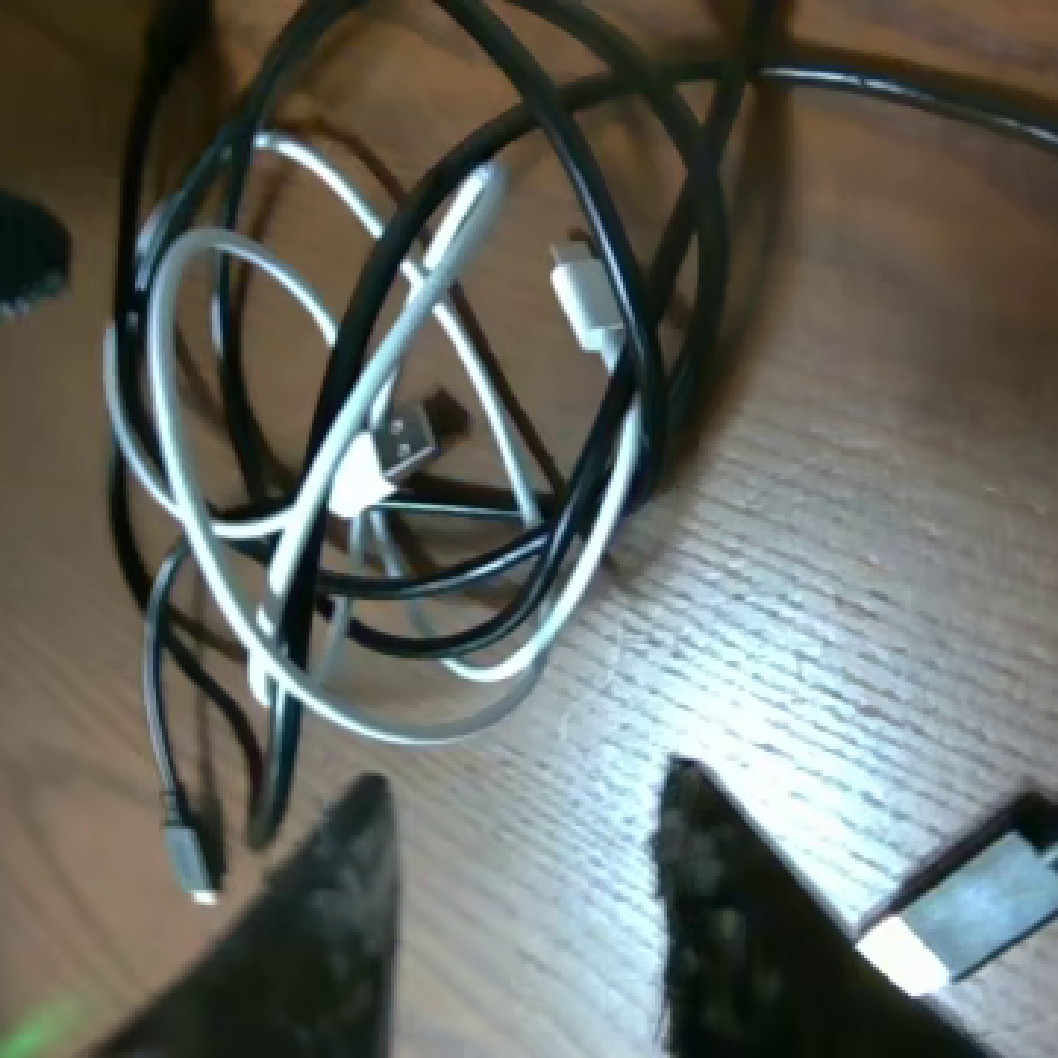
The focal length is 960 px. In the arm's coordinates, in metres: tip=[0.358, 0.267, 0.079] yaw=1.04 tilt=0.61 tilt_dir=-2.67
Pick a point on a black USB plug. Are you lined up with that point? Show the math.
Black USB plug: at (1003, 883)
Where the gripper would land if lowered vertically: (755, 672)
Gap right in the picture ~ 0.041 m
Gap up in the picture ~ -0.029 m
Picture right, in the arm's axes = (cos(yaw), sin(yaw)) = (cos(1.04), sin(1.04)) = (0.506, 0.862)
Picture up, in the arm's axes = (-sin(yaw), cos(yaw)) = (-0.862, 0.506)
Move = gap right * picture right + gap up * picture up = 0.041 * (0.506, 0.862) + (-0.029) * (-0.862, 0.506) = (0.046, 0.021) m
Goal = tip + move = (0.358, 0.267) + (0.046, 0.021) = (0.404, 0.288) m
Distance to move = sqrt(0.046**2 + 0.021**2) = 0.051 m
Lined up (within 0.02 m)? 0.051 >= 0.02, so no
